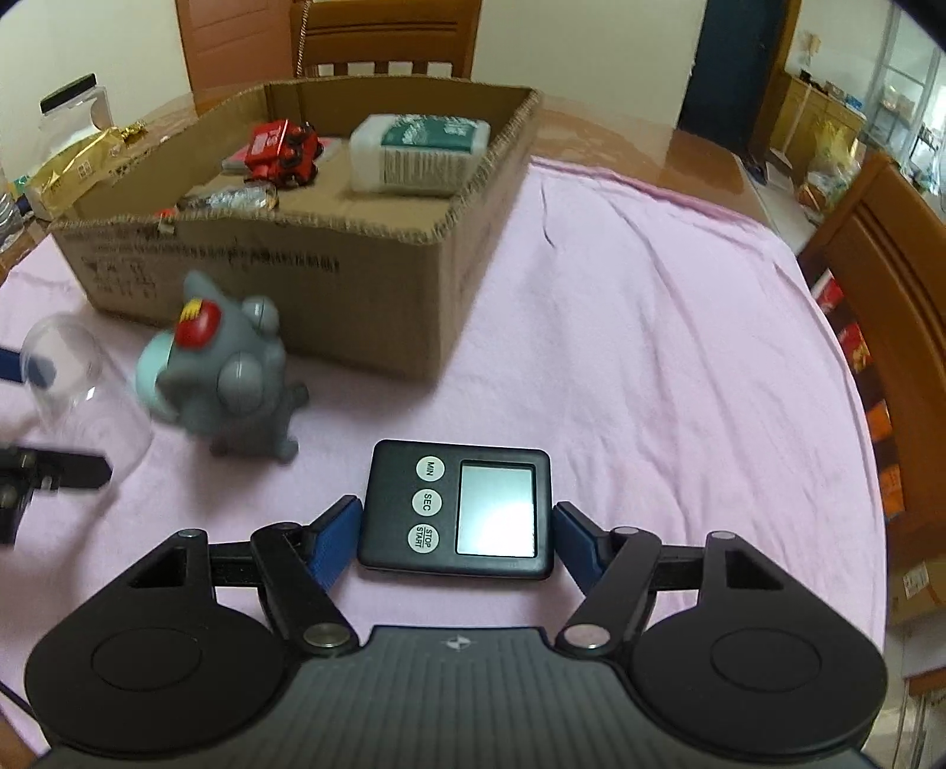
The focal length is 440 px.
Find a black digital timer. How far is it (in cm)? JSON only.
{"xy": [444, 508], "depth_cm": 13.5}
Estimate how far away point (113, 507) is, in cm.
15.2
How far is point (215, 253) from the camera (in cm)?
15.2
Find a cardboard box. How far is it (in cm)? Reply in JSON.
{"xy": [372, 281], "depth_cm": 14.7}
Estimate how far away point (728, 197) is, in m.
0.339
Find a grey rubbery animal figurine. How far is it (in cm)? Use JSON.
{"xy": [222, 380], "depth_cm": 12.4}
